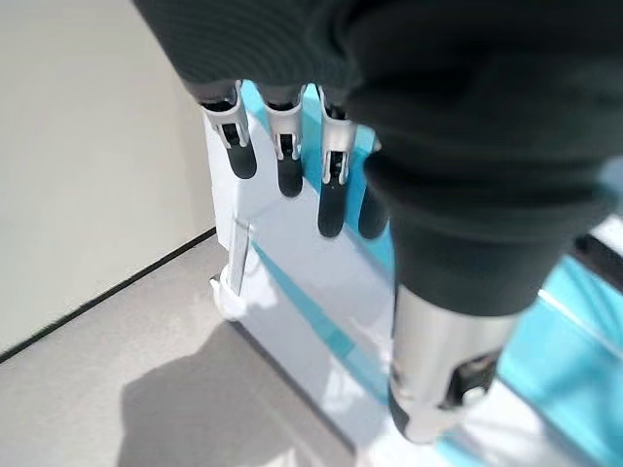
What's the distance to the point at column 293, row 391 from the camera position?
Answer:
66.7cm
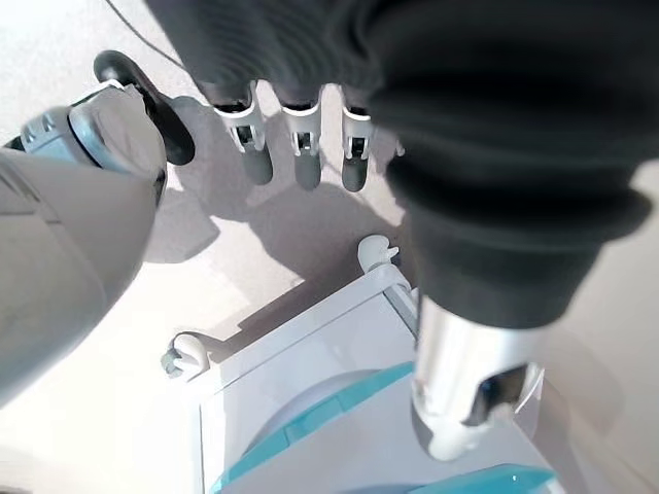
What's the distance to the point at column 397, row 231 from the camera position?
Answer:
86.8cm
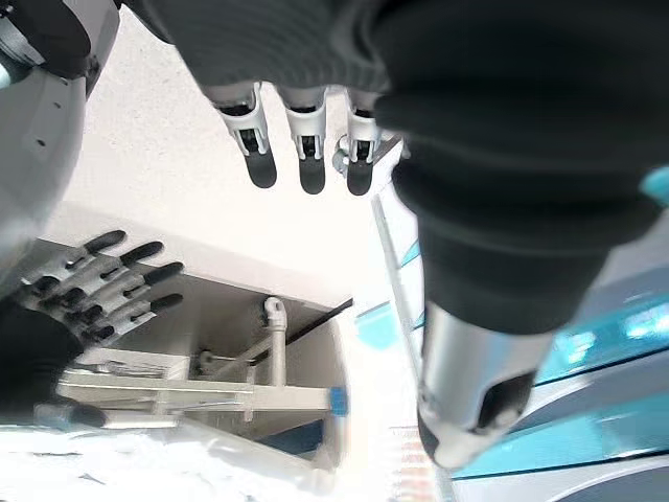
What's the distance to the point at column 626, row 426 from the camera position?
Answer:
30.0cm
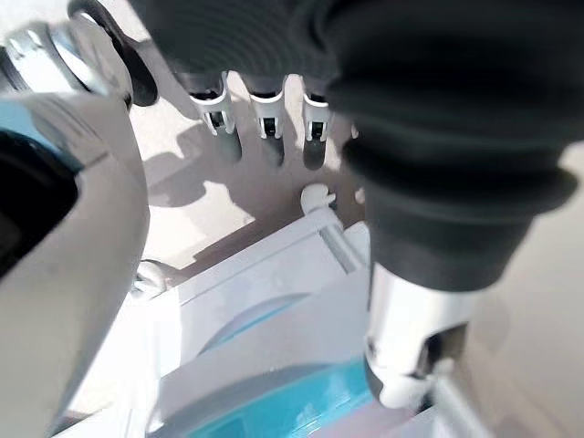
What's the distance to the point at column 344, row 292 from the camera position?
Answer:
30.4cm
